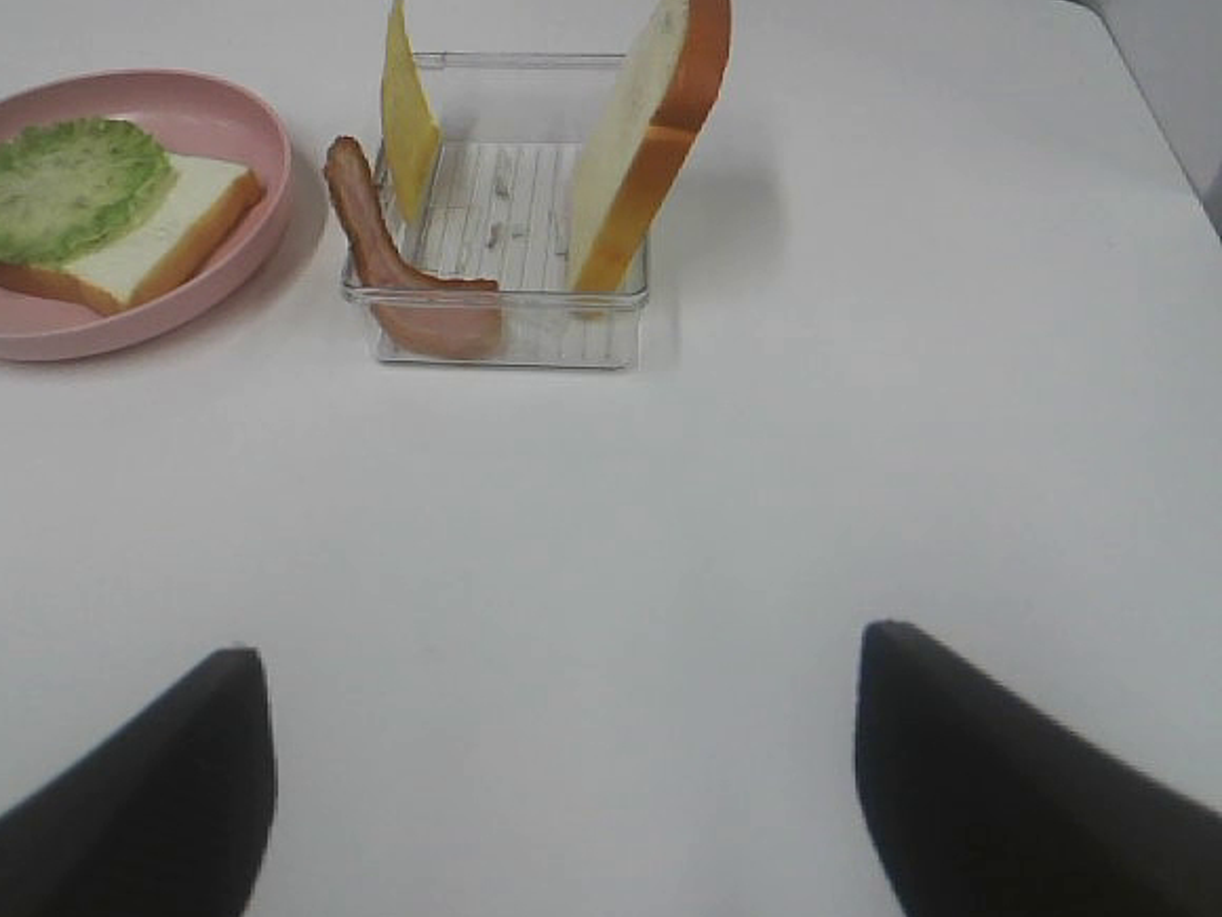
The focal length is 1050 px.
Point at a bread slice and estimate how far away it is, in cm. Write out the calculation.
Pixel: (148, 262)
Endpoints: (50, 296), (251, 172)
Apparent size = √((251 − 50)² + (296 − 172)²) = 236 px
Real size ≈ 11.4 cm
Depth = focal length × real size / apparent size = 1050 × 11.4 / 236 = 50.7 cm
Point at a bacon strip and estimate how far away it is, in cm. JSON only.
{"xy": [456, 334], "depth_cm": 46.6}
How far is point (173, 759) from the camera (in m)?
0.092
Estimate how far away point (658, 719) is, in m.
0.369
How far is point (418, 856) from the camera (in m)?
0.343
